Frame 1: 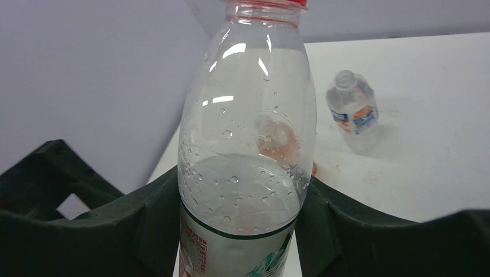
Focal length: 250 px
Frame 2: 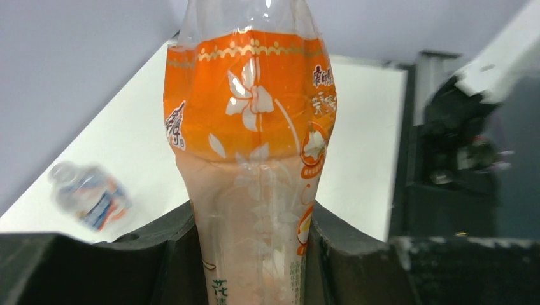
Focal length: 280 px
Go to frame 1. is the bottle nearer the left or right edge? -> right
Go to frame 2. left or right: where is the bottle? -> left
